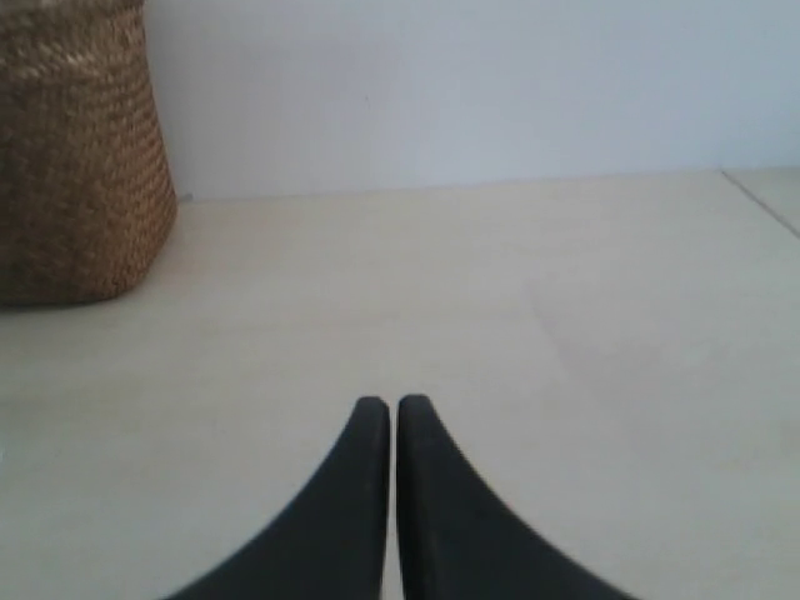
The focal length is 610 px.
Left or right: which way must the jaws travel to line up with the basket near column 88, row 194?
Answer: left
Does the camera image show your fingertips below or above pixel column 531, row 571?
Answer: Above.
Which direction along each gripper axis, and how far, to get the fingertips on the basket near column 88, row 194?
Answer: 0.234 metres to the left, 0.037 metres down, 0.371 metres forward.
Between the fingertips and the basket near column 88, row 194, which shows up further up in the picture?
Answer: The basket near column 88, row 194.
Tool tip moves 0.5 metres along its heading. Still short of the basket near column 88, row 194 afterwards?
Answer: No.
